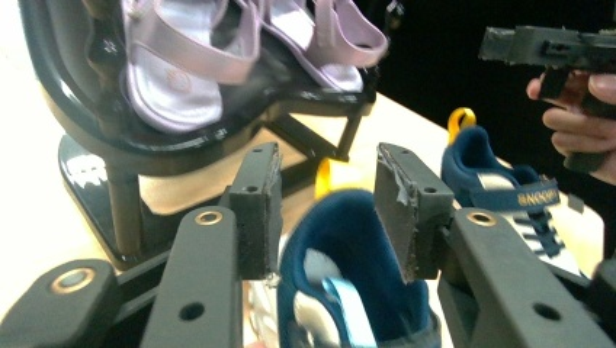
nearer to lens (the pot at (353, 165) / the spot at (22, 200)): no pot in this image
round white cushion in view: N
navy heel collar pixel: (349, 254)
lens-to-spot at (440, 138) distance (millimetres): 543
